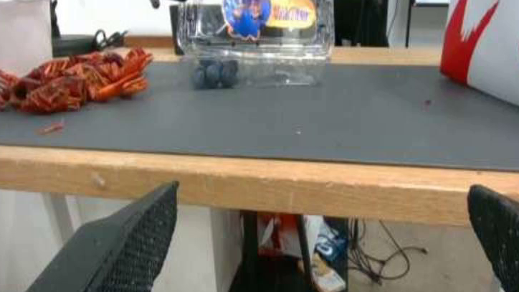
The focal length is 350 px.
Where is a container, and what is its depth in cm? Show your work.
Position in the image: (262, 29)
Edge pixels: (176, 25), (333, 25)
Size in pixels = 333 - 176 = 157 px
True size ≈ 21.0 cm
Depth = focal length · true size / size in pixels = 350 · 21.0 / 157 = 46.8 cm
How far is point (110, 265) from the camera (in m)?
0.081
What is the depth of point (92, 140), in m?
0.316
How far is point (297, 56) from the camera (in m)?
0.468
